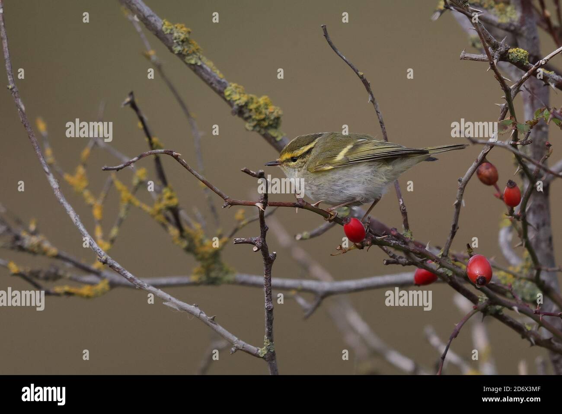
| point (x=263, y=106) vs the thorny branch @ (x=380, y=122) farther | point (x=263, y=106) |
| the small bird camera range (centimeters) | 42.4 |
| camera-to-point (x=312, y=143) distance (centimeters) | 43.0 |
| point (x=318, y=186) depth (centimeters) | 41.8 |
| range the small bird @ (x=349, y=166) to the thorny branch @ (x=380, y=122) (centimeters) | 5.4 |
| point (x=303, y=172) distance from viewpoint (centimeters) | 42.7 |
